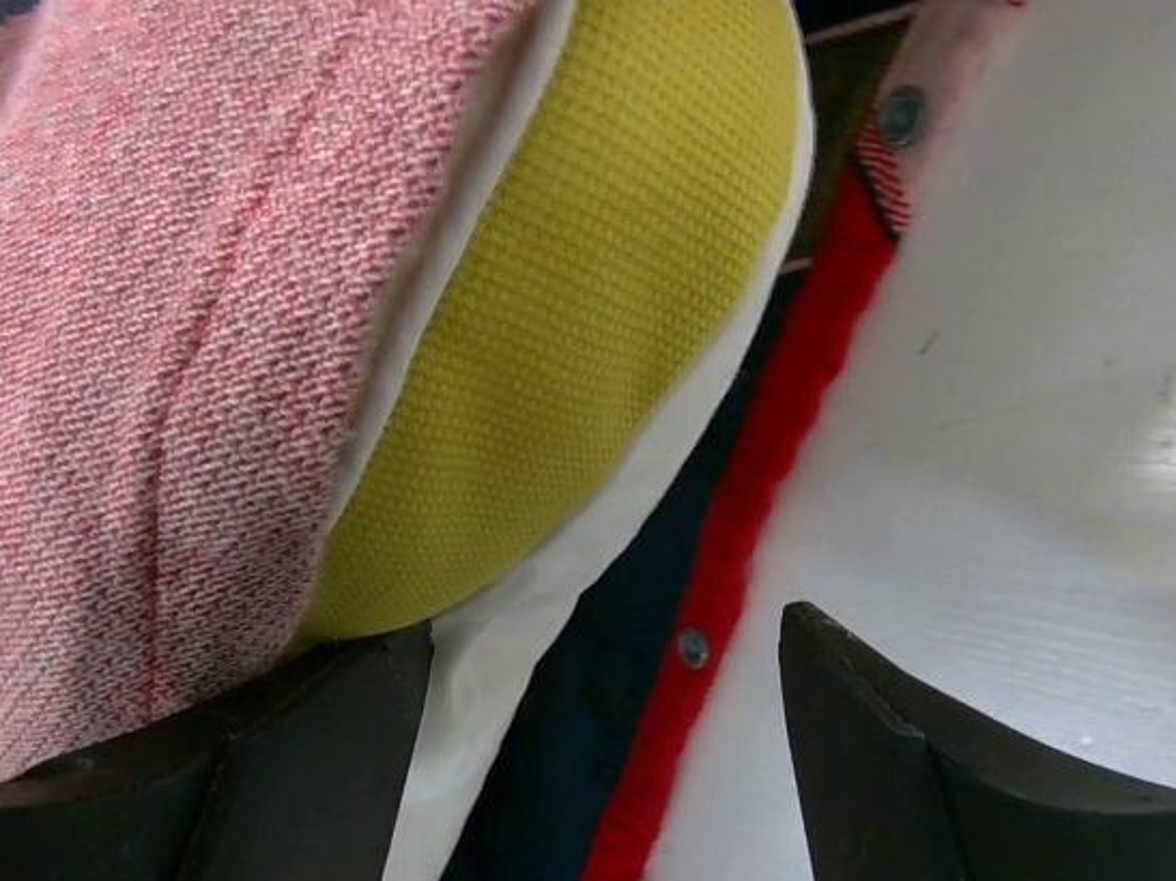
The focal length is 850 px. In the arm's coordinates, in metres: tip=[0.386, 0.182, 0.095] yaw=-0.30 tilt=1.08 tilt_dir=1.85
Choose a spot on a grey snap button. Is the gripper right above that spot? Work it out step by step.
Grey snap button: at (904, 106)
Where the gripper would land: (600, 617)
Offset right in the image ≈ 0.019 m
Offset up in the image ≈ 0.103 m
Image right, in the arm's axes = (cos(yaw), sin(yaw)) = (cos(-0.30), sin(-0.30)) = (0.955, -0.296)
Image up, in the arm's axes = (-sin(yaw), cos(yaw)) = (0.296, 0.955)
Move = offset right × image right + offset up × image up = 0.019 × (0.955, -0.296) + 0.103 × (0.296, 0.955) = (0.049, 0.093) m
Goal = tip + move = (0.386, 0.182) + (0.049, 0.093) = (0.435, 0.275) m
Distance to move = √(0.049² + 0.093²) = 0.105 m
Lined up (within 0.02 m)? 0.105 ≥ 0.02, so no
